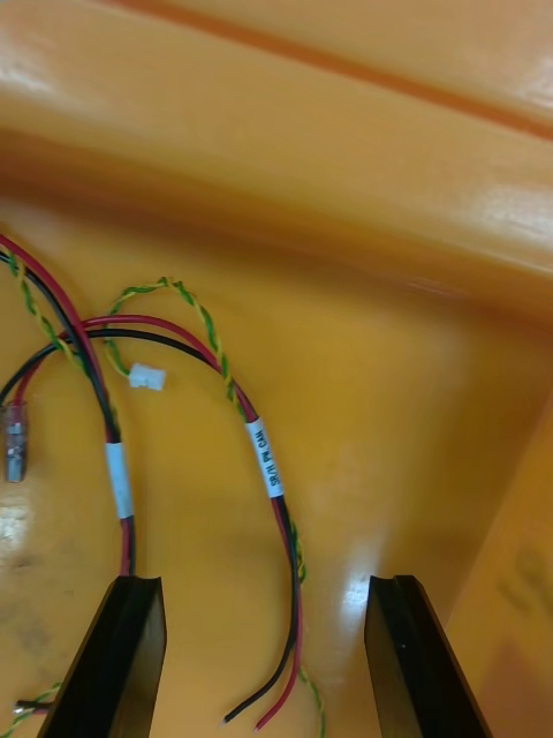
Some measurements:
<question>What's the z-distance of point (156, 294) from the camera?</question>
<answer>Roughly 11.8 cm</answer>
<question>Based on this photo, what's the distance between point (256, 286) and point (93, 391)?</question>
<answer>Roughly 5.3 cm</answer>
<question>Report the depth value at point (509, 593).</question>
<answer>Roughly 12.9 cm</answer>
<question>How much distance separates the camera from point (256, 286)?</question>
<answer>Roughly 11.9 cm</answer>
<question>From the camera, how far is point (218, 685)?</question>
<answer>Roughly 15.4 cm</answer>
